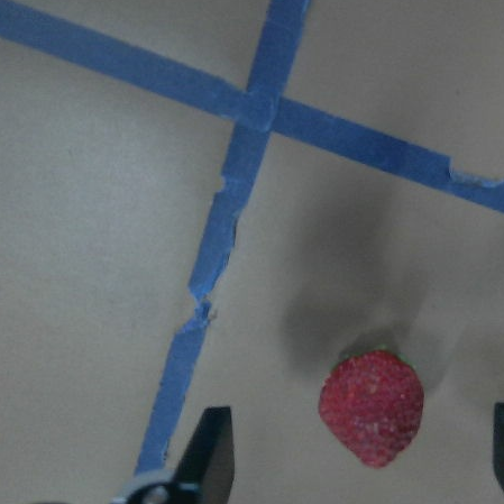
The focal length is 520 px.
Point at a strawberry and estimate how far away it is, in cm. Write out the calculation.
Position in the image: (373, 395)
Edges: (337, 365), (411, 440)
Size in the image = sqrt((411 - 337)^2 + (440 - 365)^2) = 105 px
Actual size ≈ 3.0 cm
Distance from the camera = focal length * actual size / size in the image = 520 * 3.0 / 105 = 14.9 cm
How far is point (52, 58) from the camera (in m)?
0.14
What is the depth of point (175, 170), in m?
0.15
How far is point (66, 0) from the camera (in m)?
0.13
